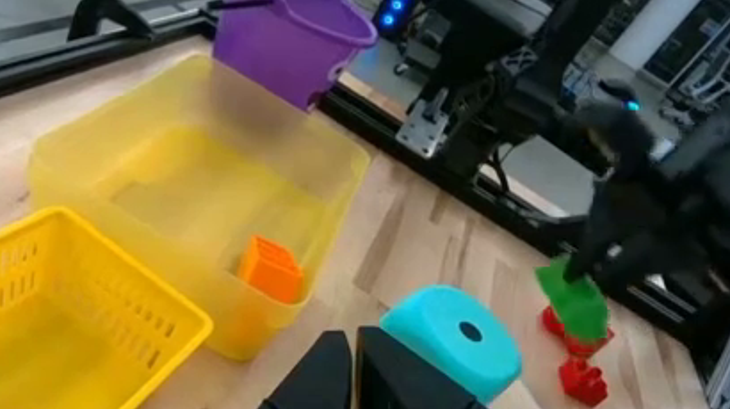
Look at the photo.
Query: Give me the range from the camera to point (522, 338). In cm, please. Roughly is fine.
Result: 56 centimeters.
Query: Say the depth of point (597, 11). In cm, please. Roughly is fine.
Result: 63 centimeters.
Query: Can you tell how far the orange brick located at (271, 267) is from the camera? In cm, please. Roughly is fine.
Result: 35 centimeters.
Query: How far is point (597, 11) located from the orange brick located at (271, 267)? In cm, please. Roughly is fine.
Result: 46 centimeters.
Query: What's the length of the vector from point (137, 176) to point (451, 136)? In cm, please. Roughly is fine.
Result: 40 centimeters.
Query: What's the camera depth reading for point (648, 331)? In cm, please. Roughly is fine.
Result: 73 centimeters.
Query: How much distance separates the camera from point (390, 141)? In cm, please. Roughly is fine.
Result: 74 centimeters.
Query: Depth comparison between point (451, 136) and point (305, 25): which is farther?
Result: Point (451, 136).
